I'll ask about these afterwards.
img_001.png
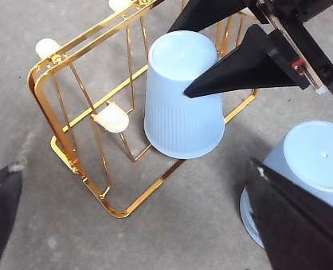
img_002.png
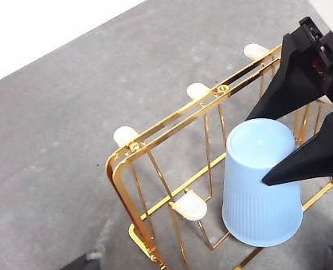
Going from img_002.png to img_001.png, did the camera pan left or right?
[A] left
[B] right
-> [B] right
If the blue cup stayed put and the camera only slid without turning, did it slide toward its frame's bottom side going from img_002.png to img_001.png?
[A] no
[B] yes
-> [B] yes
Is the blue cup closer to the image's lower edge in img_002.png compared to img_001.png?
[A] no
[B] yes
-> [B] yes
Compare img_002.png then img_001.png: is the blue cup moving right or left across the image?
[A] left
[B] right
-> [A] left
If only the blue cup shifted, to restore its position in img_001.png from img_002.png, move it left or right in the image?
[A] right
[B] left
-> [B] left
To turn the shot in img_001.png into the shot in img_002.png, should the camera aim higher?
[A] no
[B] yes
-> [B] yes
